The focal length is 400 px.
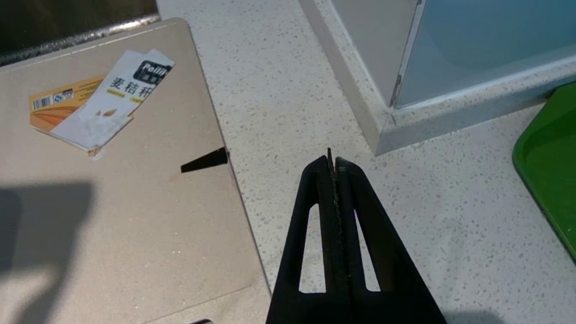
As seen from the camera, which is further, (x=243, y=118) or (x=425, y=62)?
(x=243, y=118)

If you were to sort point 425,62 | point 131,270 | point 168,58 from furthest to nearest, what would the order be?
point 168,58
point 131,270
point 425,62

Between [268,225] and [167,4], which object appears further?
[167,4]

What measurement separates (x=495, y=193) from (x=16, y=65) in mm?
518

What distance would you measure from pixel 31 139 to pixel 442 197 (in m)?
0.41

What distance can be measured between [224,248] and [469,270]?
0.21m

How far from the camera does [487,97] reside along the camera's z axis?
13.81 inches

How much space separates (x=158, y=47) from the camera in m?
0.45

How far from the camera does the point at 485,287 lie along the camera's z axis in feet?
1.04

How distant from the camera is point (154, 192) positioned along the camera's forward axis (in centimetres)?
37.3

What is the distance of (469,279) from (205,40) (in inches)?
14.33

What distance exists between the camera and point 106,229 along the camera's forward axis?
359 millimetres

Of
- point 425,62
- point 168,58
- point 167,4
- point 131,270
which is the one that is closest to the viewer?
point 425,62

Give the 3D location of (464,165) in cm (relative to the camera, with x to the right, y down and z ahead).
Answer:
(16.2, 0.3, 36.8)

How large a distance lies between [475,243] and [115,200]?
0.33 meters

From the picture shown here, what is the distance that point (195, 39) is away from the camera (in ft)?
1.51

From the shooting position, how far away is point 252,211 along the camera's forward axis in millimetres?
361

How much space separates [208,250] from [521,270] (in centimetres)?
26.5

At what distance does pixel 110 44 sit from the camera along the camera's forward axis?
460mm

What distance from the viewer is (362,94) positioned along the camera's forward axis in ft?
1.17

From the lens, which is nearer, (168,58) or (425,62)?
(425,62)

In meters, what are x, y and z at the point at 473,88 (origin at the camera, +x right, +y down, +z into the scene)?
(0.161, -0.065, 0.351)

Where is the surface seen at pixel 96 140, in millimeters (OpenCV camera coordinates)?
(-193, -21, 403)
